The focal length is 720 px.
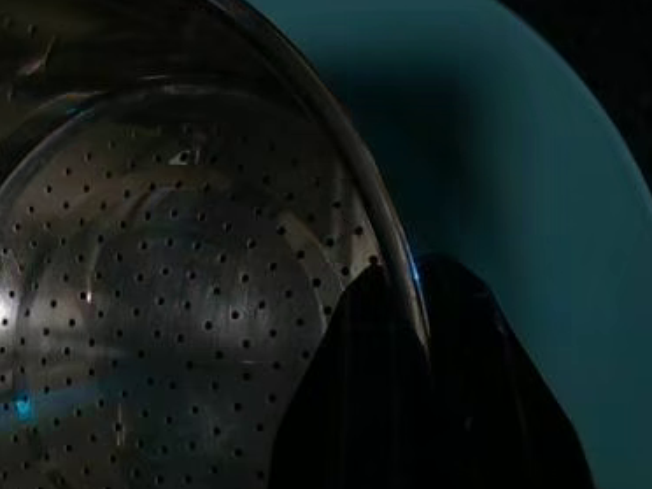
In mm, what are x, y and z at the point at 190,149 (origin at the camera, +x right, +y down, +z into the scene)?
(-29, -20, 150)

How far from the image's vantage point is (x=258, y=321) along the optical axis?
0.478 feet

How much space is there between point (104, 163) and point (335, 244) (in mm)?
55

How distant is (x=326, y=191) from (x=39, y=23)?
61mm

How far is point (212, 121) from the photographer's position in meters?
0.15

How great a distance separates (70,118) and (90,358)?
0.171ft

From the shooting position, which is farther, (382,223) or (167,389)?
(167,389)

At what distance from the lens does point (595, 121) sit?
5.68 inches

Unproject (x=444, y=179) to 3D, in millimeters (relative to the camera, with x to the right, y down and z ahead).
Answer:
(26, -15, 155)

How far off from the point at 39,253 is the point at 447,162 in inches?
3.65

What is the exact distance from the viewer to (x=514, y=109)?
0.15 m

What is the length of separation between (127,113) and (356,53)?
0.05m

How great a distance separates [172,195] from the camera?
15.2cm

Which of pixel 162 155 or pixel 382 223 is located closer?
pixel 382 223

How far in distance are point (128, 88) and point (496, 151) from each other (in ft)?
0.26

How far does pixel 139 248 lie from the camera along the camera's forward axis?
0.505ft

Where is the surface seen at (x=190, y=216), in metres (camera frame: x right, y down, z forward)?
(-0.029, -0.006, 0.151)

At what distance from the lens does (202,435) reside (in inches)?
5.86

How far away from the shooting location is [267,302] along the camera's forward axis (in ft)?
0.48

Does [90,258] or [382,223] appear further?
[90,258]

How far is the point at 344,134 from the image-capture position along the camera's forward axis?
0.278 ft
